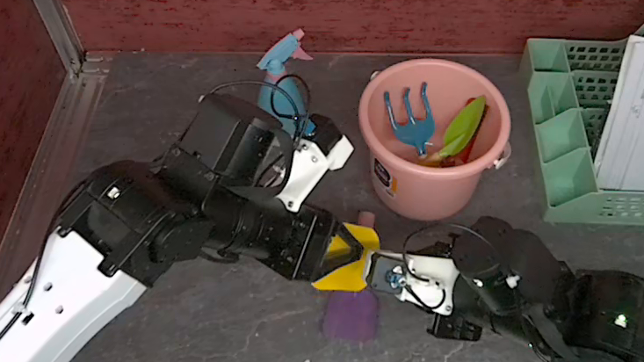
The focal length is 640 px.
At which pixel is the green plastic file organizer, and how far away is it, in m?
(573, 83), 1.086 m
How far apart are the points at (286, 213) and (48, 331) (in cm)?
22.0
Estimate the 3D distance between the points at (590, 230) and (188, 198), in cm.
72.6
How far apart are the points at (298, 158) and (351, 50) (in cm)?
69.0
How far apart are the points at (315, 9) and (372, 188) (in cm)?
36.9
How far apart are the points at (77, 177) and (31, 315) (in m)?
0.698
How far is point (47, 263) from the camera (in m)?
0.432
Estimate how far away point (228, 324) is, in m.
0.900
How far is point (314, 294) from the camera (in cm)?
92.7
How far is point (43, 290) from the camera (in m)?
0.422
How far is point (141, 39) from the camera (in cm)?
123.9
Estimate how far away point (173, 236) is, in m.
0.450
